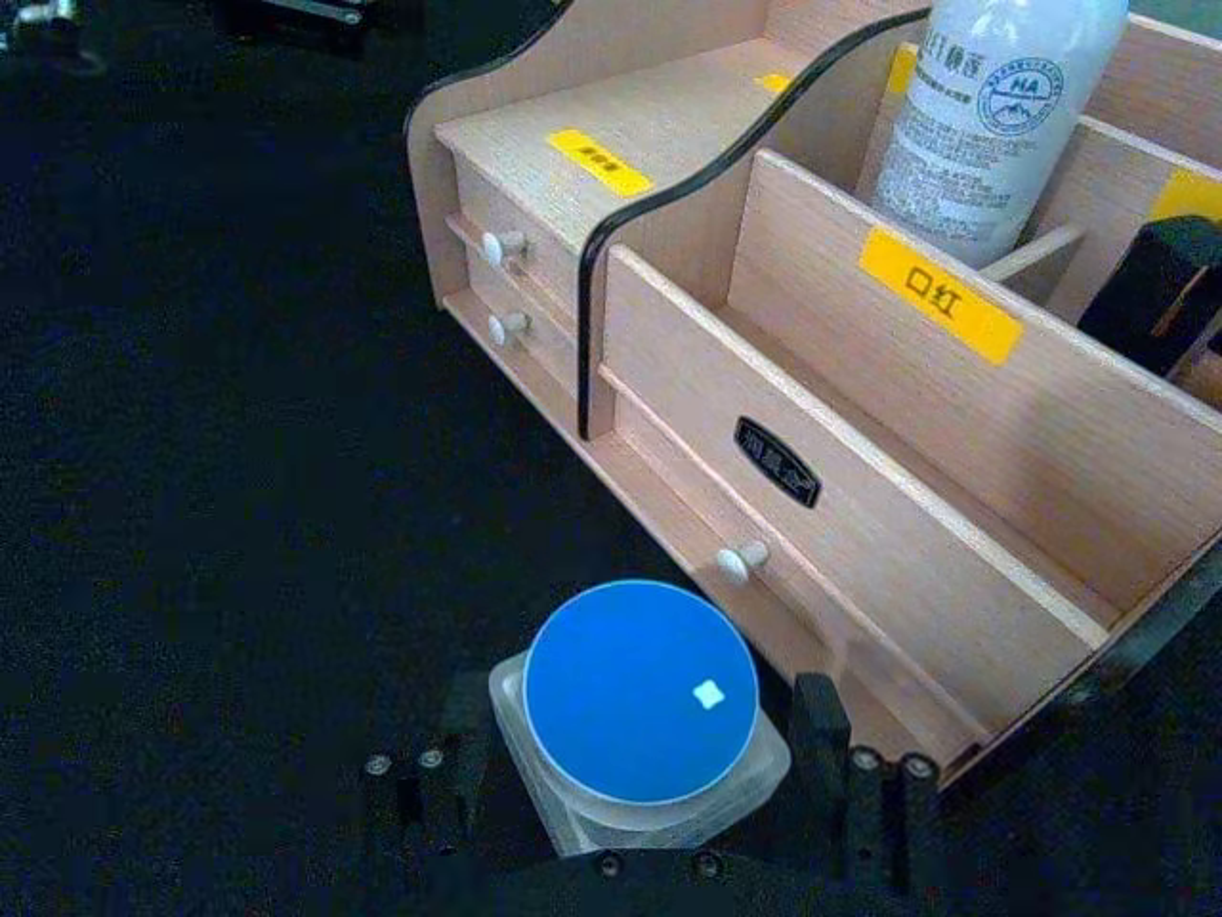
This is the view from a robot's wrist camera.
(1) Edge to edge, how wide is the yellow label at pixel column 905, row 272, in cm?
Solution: 1.3
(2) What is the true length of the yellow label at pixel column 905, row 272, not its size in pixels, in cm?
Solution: 4.9
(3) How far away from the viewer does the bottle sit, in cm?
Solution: 17.8
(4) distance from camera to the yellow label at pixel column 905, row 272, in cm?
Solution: 20.7
